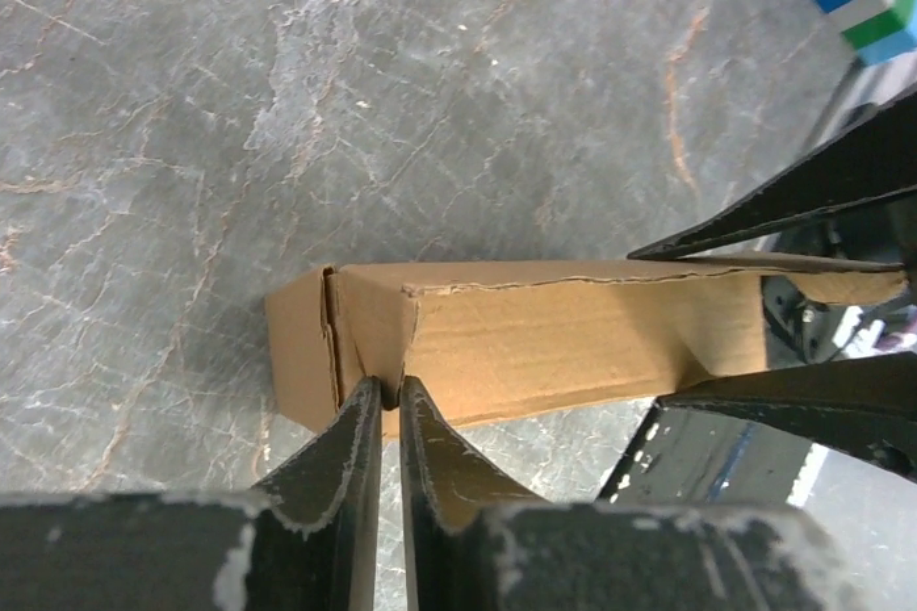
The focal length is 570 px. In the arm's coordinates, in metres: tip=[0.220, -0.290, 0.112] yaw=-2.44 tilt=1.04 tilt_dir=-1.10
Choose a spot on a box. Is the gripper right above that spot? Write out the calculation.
Box: at (532, 338)
Spot straight below the gripper: (306, 387)
Error right in the image ≈ 0.051 m
Error up in the image ≈ 0.014 m
Image right, in the arm's axes = (cos(yaw), sin(yaw)) = (cos(-2.44), sin(-2.44)) = (-0.764, -0.645)
Image up, in the arm's axes = (-sin(yaw), cos(yaw)) = (0.645, -0.764)
Move = error right × image right + error up × image up = 0.051 × (-0.764, -0.645) + 0.014 × (0.645, -0.764) = (-0.030, -0.044) m
New position = tip + move = (0.220, -0.290) + (-0.030, -0.044) = (0.190, -0.334) m
Distance to move = √((-0.030)² + (-0.044)²) = 0.053 m
Lined up (within 0.02 m)? 0.053 ≥ 0.02, so no
